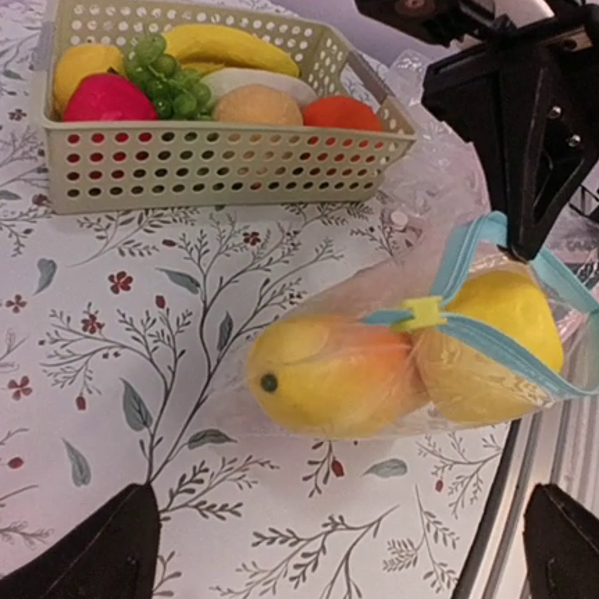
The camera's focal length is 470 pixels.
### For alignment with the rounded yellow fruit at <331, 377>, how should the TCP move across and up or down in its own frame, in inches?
Move 0.2 inches left and 0.9 inches down.

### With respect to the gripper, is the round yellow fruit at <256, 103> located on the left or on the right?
The round yellow fruit at <256, 103>? left.

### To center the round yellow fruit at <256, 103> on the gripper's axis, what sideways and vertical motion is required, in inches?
Move the gripper 2.5 inches left and 2.3 inches up.

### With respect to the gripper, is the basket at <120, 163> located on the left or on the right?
The basket at <120, 163>? left.

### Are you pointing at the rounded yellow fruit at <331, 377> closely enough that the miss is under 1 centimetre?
No.

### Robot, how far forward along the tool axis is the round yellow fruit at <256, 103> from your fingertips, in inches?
About 11.3 inches, forward only.

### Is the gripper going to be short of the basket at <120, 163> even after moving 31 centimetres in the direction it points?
No.

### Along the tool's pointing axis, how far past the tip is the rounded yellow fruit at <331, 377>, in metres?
Roughly 0.080 metres ahead of the tips.

